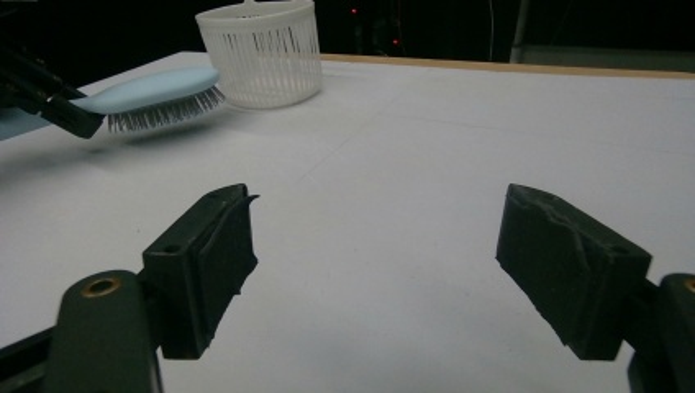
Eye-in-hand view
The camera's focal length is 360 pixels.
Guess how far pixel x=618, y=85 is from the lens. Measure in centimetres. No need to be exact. 35 centimetres
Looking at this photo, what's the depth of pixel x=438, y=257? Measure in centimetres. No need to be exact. 19 centimetres
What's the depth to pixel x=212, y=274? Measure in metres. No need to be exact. 0.07 metres
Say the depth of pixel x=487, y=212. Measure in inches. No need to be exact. 9 inches
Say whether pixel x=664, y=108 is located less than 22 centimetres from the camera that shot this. No
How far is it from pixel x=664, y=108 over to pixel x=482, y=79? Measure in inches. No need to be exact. 6 inches
